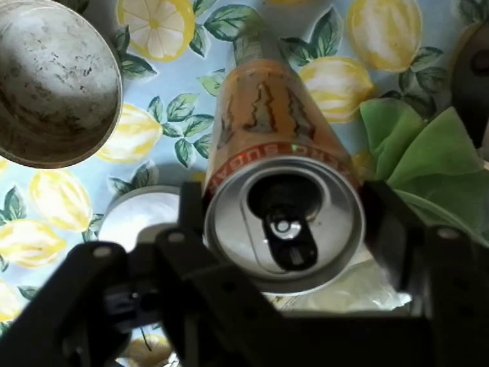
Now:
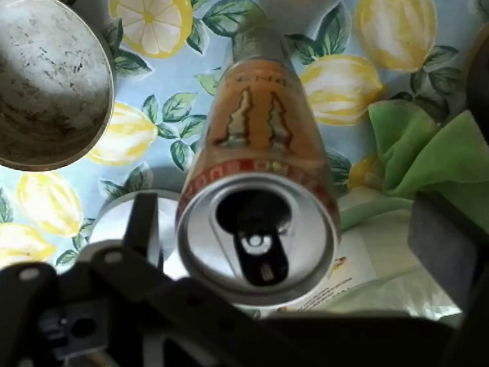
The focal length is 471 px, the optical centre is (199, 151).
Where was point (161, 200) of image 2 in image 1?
[166, 195]
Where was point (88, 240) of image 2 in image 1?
[98, 234]
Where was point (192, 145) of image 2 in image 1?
[195, 143]
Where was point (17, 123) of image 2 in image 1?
[30, 124]
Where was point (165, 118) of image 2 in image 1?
[169, 118]
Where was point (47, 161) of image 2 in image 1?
[60, 159]
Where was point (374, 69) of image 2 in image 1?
[364, 70]
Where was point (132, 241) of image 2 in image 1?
on the gripper
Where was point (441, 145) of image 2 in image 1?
[428, 140]
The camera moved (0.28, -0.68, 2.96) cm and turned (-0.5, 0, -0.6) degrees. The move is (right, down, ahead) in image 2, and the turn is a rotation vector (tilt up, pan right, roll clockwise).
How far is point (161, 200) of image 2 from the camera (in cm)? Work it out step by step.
Same point in image 1: (166, 195)
Lens distortion: small
Corrected for the turn = (166, 195) rotated by (0.5, 0, 0.6) degrees = (166, 191)
Disparity in y = 191 - 200 = -9 px, too small to triangulate
Estimated depth: about 48.0 cm
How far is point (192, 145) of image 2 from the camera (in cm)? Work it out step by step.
Same point in image 1: (195, 143)
Lens distortion: small
Corrected for the turn = (195, 143) rotated by (0.5, 0, 0.6) degrees = (195, 139)
Disparity in y = 139 - 145 = -6 px, too small to triangulate
Estimated depth: about 47.6 cm
